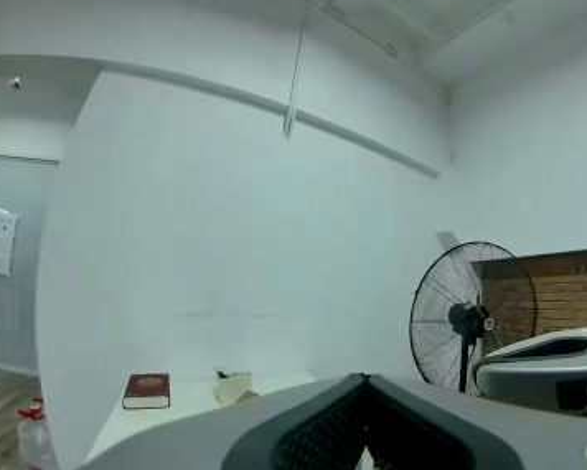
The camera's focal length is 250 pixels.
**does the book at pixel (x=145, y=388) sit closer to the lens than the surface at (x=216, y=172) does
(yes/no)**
yes

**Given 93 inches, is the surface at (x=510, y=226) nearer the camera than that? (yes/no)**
yes

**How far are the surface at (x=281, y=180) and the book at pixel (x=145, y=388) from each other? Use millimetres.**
About 995 millimetres apart.

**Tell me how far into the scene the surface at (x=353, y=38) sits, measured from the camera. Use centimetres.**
147.6 centimetres from the camera.

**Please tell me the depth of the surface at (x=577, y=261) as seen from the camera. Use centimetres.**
About 81.3 centimetres from the camera.

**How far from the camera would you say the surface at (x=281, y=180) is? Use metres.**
Maybe 1.205 metres.

